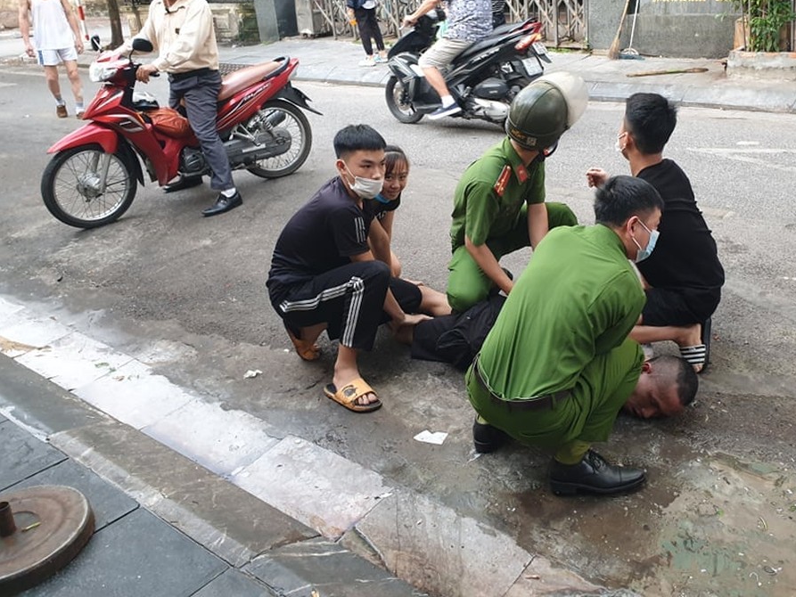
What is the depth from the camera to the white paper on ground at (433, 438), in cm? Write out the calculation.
Opposite edges: (414, 435), (445, 439)
Physical size across the view: about 12.2 cm
Apparent size = sqrt((445 - 414)^2 + (439 - 435)^2) = 31 px
Focal length: about 790 px
Depth = focal length * physical size / apparent size = 790 * 12.2 / 31 = 310.9 cm
